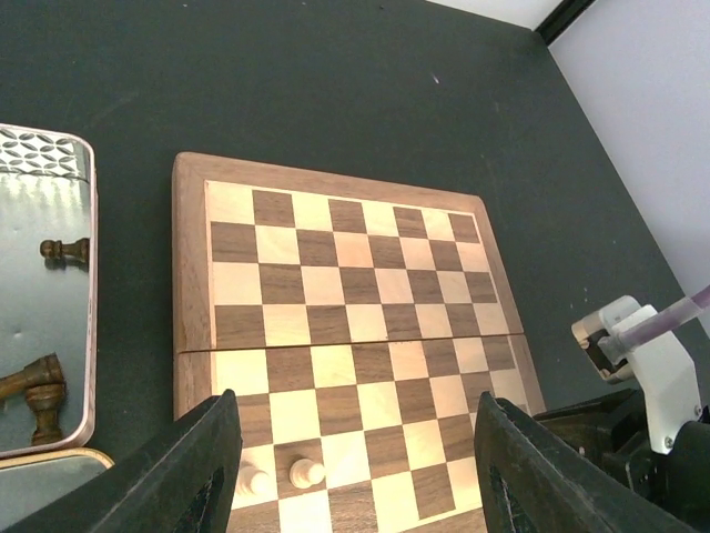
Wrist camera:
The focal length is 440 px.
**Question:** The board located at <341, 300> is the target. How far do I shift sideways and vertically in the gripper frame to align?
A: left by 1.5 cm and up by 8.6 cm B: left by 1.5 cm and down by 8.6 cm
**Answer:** B

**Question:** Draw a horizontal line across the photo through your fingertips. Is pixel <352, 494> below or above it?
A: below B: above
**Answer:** A

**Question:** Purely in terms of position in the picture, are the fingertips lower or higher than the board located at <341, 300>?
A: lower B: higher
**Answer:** A

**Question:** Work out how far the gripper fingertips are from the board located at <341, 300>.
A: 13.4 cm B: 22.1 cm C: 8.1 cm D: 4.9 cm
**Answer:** B

